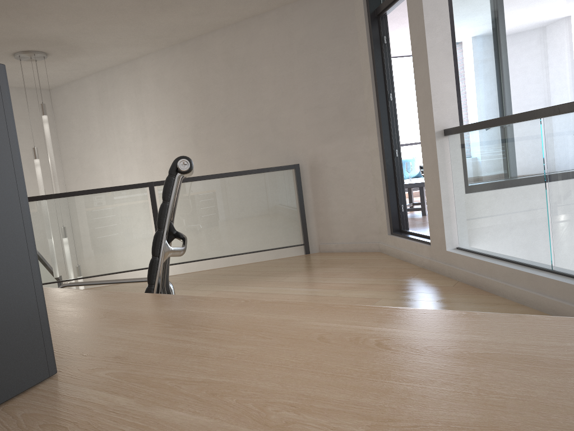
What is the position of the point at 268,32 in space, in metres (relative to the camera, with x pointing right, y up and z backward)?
(-0.21, 2.03, -5.51)

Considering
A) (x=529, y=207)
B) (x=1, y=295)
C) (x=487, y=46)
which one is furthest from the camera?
(x=487, y=46)

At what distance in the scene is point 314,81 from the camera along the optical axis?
207 inches

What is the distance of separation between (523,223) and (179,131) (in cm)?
466

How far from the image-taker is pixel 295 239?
5497 mm

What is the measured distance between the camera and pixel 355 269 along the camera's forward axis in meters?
4.41

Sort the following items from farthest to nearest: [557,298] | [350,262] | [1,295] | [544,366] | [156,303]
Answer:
[350,262] > [557,298] > [156,303] > [1,295] > [544,366]

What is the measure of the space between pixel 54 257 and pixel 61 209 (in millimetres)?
497

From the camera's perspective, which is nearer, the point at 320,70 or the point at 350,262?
the point at 350,262

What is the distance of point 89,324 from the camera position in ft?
2.38

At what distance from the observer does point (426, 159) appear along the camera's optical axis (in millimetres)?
3855

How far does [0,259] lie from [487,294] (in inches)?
124

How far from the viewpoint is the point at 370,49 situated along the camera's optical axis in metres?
4.72

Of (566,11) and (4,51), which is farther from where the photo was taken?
(4,51)

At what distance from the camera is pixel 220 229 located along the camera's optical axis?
534 centimetres

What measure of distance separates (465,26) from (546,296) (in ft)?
7.24

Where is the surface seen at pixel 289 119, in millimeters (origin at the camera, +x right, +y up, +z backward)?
(28, 1066, -5515)

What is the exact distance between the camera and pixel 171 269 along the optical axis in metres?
6.96

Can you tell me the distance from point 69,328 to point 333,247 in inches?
188

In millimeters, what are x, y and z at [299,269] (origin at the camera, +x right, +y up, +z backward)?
(115, -511, -4748)

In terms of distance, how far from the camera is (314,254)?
17.9 feet

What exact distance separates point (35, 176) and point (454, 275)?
6.63 metres

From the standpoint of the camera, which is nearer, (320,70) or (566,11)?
(566,11)
